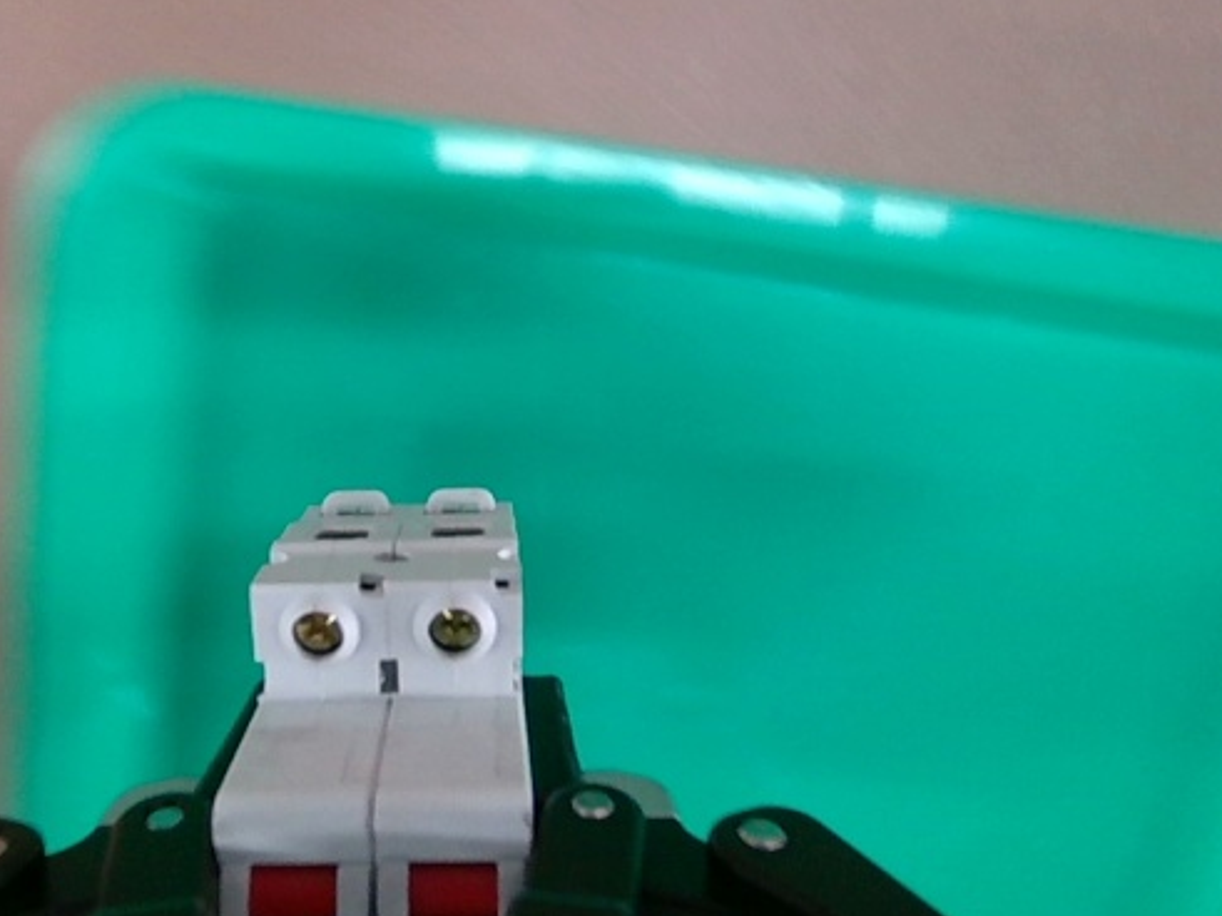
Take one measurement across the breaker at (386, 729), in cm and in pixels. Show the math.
Real span ≈ 3.4 cm
Edges: (247, 729), (523, 729)
Span in pixels = 523 − 247 = 276 px
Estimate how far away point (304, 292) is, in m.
0.236
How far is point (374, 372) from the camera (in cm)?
23.9
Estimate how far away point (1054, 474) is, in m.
0.228
